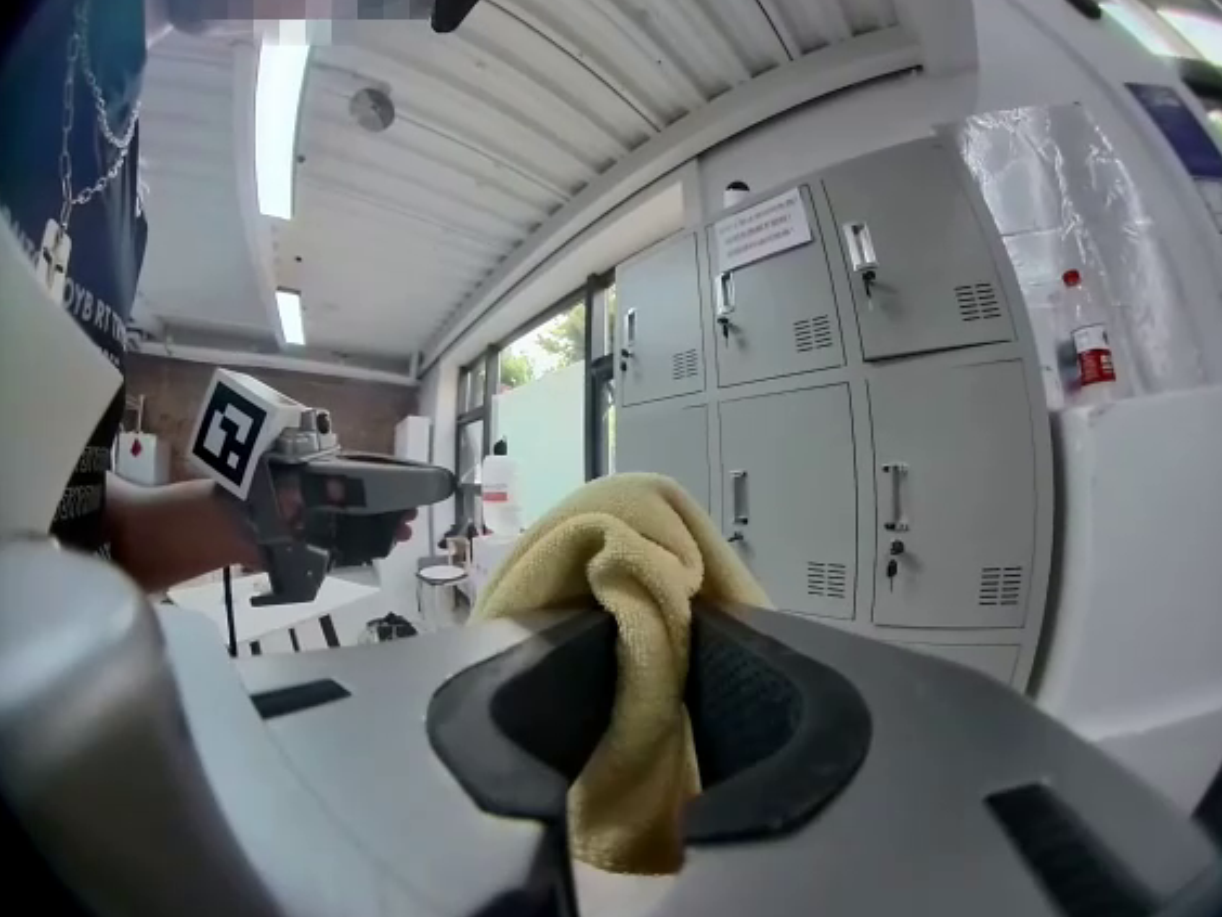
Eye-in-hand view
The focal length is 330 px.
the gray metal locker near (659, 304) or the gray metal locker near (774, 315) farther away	gray metal locker near (659, 304)
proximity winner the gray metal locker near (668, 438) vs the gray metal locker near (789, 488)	gray metal locker near (789, 488)
